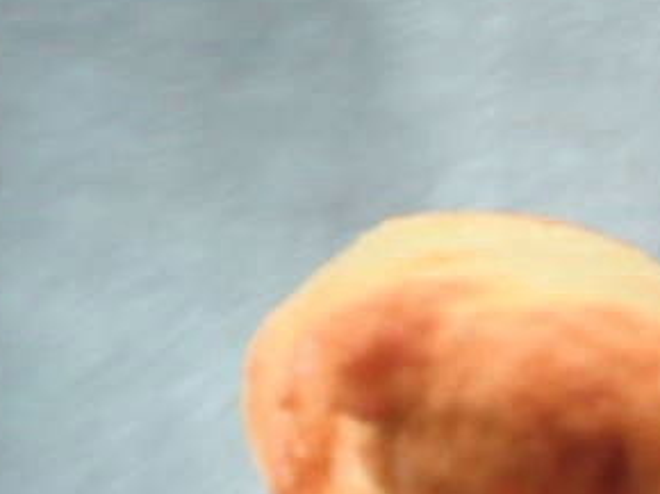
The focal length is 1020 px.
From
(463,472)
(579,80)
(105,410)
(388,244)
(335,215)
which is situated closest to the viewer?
(463,472)

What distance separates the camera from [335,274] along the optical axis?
9.9 cm

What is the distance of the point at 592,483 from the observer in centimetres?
8.1

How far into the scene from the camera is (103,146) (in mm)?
275

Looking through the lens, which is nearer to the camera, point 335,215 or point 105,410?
point 335,215

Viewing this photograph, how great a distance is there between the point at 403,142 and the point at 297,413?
0.160m

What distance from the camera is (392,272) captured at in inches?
3.64

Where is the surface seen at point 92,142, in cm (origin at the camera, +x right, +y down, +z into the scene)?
(-5.9, -2.6, 27.6)

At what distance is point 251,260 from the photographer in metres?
0.261

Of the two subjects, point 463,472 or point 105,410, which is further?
point 105,410

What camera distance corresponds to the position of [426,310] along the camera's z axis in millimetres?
87

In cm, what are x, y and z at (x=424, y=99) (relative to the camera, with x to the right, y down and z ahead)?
(2.2, -3.5, 24.1)

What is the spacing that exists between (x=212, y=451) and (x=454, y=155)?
99 mm

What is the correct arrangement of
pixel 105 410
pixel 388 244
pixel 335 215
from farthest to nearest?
pixel 105 410 → pixel 335 215 → pixel 388 244

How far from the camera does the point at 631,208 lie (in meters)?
0.224

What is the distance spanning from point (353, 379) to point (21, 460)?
22.7cm

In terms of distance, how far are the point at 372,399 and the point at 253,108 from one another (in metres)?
0.180

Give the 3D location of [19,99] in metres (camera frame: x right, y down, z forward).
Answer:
(-0.078, -0.038, 0.283)

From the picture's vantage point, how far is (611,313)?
8.6 centimetres

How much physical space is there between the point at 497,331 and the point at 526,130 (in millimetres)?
156

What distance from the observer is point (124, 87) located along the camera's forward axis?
0.271m

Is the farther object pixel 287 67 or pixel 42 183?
pixel 42 183
